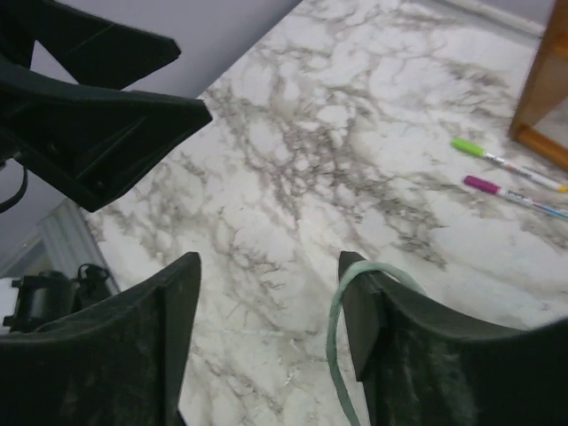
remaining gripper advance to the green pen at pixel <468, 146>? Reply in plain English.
In the pointing direction, the distance still to close between the jaws and the green pen at pixel <468, 146> is 275 mm.

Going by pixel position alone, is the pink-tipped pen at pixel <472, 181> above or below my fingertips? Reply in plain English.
The pink-tipped pen at pixel <472, 181> appears above the fingertips in the photo.

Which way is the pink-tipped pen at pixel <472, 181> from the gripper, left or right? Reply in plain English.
To center on the pink-tipped pen at pixel <472, 181>, the arm must translate right.

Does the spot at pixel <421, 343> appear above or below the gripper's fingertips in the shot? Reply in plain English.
The spot at pixel <421, 343> appears below the gripper's fingertips in the shot.

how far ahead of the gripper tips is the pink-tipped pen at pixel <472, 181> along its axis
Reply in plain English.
Along the tool axis, the pink-tipped pen at pixel <472, 181> sits beyond the tool tip by 227 mm.

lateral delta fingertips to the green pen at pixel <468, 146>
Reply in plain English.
The lateral move that lines the hand up with the green pen at pixel <468, 146> is 251 mm right.

